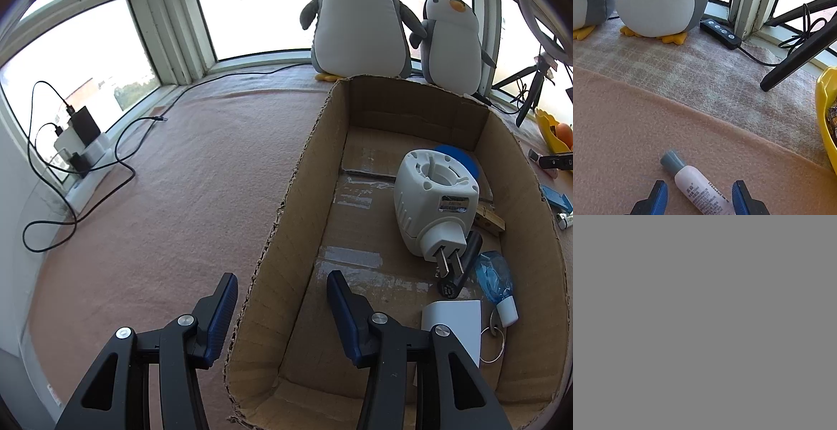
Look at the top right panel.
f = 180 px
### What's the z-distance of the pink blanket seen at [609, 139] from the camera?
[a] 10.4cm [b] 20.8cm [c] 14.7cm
c

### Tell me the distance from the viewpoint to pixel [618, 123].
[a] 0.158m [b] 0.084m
a

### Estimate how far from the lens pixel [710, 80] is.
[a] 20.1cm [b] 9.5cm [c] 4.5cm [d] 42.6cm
a

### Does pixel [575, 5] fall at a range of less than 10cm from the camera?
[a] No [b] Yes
a

